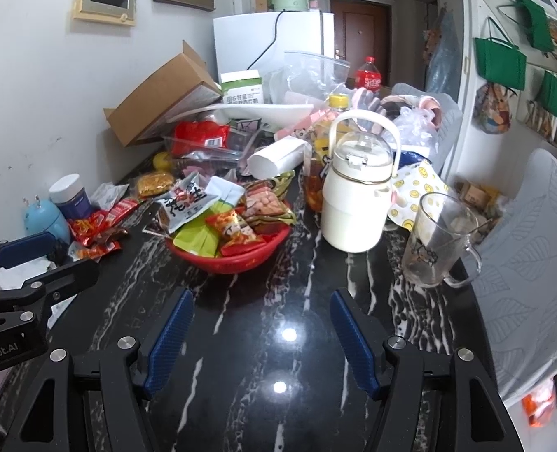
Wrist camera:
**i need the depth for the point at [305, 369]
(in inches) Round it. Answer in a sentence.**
Measured from the camera, the point at [305, 369] is 9 inches away.

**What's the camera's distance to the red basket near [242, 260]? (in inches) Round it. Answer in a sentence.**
The red basket near [242, 260] is at a depth of 11 inches.

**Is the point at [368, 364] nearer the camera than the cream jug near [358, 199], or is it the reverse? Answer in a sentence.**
Between the point at [368, 364] and the cream jug near [358, 199], the one closer to the camera is the point at [368, 364].

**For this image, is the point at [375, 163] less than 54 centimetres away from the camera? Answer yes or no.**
Yes.

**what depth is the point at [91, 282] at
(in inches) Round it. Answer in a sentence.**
The point at [91, 282] has a depth from the camera of 5 inches.

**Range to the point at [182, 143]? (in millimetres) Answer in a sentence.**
In camera coordinates, the point at [182, 143] has a depth of 523 millimetres.

